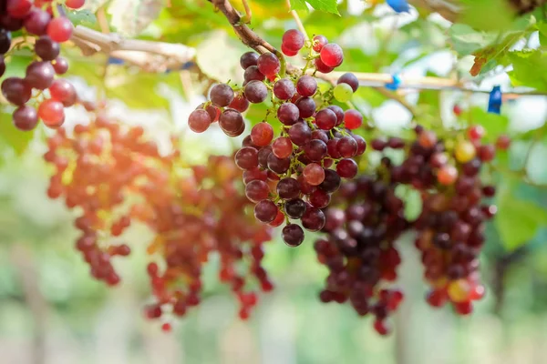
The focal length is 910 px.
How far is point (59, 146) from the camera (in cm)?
94.3
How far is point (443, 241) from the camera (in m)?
0.952
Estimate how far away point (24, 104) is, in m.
0.667
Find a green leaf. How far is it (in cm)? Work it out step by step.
Pixel: (221, 56)
Endpoints: (209, 34), (240, 84)
Span in the image = sqrt((240 - 209)^2 + (84 - 34)^2) = 59 px
True span ≈ 5.5 cm
Distance = focal length * true span / span in the image = 910 * 5.5 / 59 = 84.8 cm
